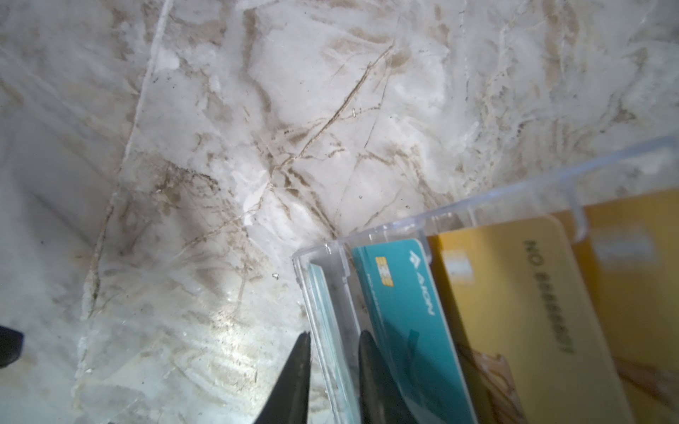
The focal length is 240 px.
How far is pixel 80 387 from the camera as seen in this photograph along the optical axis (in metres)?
0.14

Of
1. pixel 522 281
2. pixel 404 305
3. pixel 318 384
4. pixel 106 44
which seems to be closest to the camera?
pixel 522 281

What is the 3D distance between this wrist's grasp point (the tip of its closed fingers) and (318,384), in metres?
0.06

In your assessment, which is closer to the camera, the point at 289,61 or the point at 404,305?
the point at 404,305

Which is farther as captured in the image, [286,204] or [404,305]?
[286,204]

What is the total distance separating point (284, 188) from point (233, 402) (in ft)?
0.40

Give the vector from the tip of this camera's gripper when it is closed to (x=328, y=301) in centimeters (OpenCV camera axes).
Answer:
(-0.3, 0.0, 4.6)

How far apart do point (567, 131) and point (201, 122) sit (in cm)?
23.0

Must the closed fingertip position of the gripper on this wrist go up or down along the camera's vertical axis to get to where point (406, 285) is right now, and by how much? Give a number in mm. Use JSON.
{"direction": "up", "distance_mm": 27}

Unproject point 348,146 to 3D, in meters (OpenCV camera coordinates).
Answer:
(0.008, -0.037, 0.150)

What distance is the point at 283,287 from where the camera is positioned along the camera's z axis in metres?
0.14

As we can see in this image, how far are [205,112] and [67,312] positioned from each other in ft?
0.48

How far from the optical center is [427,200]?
0.475 feet

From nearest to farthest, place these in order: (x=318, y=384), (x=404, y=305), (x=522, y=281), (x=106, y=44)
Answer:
(x=522, y=281), (x=404, y=305), (x=318, y=384), (x=106, y=44)

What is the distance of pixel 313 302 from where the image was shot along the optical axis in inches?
5.60

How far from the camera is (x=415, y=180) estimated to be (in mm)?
146

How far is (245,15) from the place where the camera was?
0.16m

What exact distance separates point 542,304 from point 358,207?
10.0cm

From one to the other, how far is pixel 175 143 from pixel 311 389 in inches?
6.56

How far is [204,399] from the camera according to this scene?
0.461ft

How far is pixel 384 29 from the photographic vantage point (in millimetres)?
156

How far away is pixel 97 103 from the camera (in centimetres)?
16.0

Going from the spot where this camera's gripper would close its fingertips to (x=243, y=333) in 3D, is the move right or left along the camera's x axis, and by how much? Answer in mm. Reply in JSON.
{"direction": "left", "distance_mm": 54}

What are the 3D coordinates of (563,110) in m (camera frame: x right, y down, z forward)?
(0.140, -0.057, 0.146)

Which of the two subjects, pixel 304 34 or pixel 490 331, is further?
pixel 304 34

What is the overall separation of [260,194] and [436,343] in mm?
120

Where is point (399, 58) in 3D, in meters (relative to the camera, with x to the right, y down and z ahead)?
(0.041, -0.092, 0.153)
